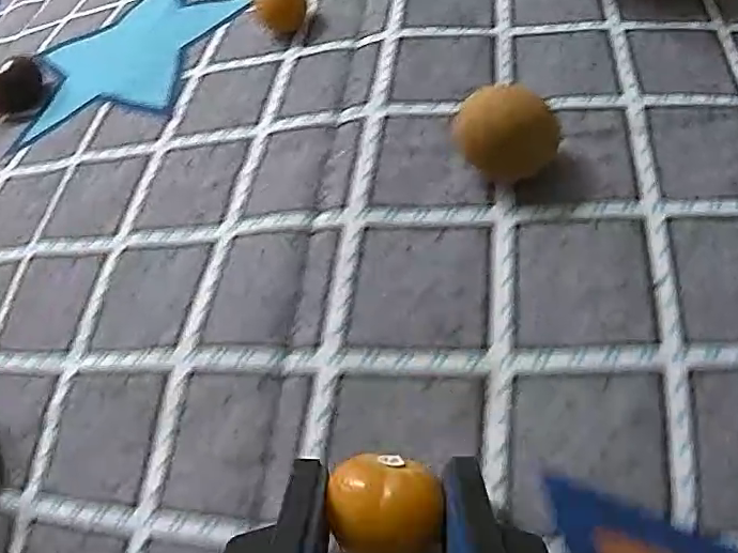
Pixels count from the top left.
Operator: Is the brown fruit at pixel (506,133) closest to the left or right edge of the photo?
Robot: right
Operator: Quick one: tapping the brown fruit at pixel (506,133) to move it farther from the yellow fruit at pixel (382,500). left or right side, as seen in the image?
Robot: left
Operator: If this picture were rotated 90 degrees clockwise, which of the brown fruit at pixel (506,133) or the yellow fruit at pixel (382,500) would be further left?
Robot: the yellow fruit
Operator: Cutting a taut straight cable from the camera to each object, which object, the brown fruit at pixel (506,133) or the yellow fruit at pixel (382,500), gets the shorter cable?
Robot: the yellow fruit
